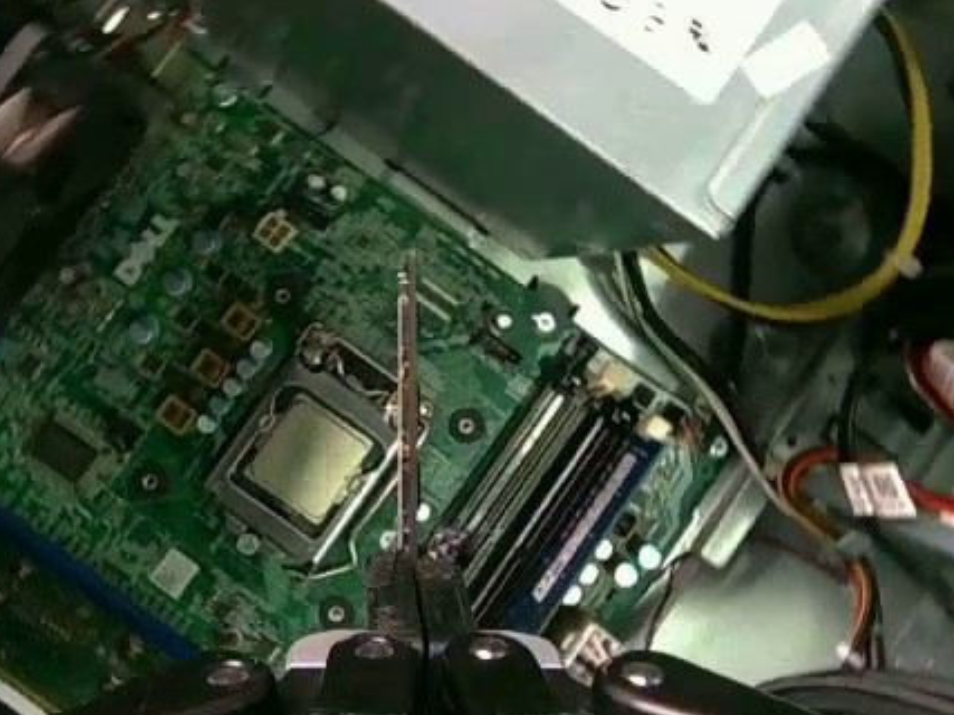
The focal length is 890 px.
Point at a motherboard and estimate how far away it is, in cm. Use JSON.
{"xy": [155, 477], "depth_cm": 29.1}
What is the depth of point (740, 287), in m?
0.31
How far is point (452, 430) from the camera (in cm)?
29.6
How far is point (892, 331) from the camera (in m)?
0.29
